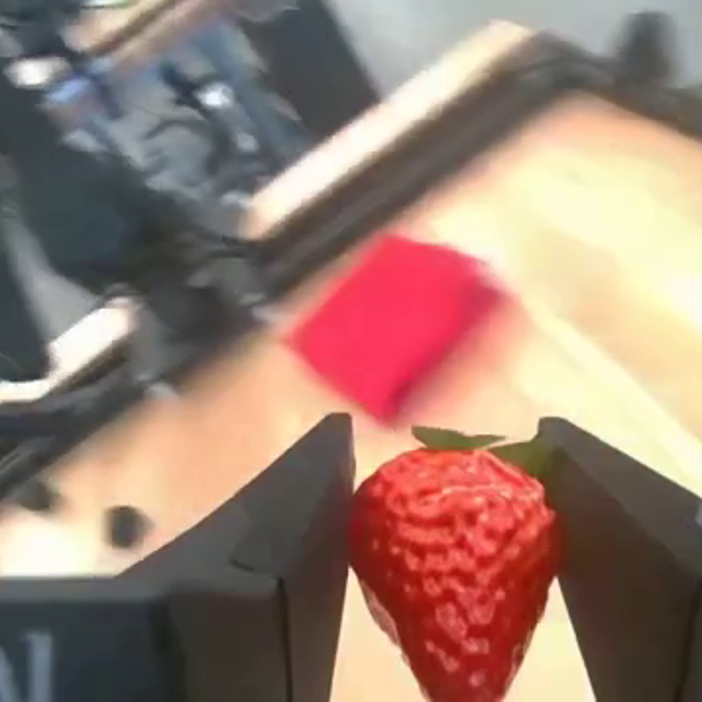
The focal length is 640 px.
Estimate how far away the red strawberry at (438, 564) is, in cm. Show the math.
Actual size: about 2.8 cm
Opposite edges: (352, 564), (557, 564)
Apparent size = 557 - 352 = 205 px
Depth = focal length * actual size / apparent size = 640 * 2.8 / 205 = 8.7 cm
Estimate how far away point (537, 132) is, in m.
0.493
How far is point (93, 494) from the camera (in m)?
0.490
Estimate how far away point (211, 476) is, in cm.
43.7
